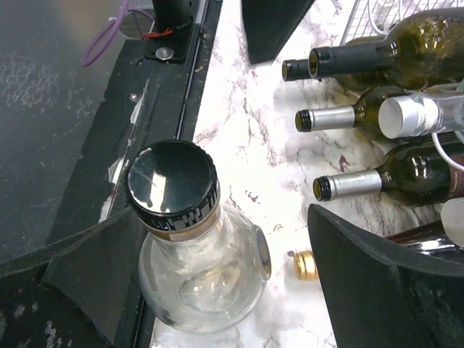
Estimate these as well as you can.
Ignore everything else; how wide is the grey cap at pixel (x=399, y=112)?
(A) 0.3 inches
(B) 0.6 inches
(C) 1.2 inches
C

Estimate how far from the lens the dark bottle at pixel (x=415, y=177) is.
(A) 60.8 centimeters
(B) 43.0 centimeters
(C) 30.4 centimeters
C

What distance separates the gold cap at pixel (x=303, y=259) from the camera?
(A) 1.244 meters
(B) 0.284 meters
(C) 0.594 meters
B

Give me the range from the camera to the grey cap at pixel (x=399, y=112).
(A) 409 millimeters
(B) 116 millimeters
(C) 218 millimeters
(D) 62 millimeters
C

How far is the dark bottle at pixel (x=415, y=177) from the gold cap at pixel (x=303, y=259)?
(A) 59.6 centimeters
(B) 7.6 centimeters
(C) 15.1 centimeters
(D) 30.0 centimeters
C

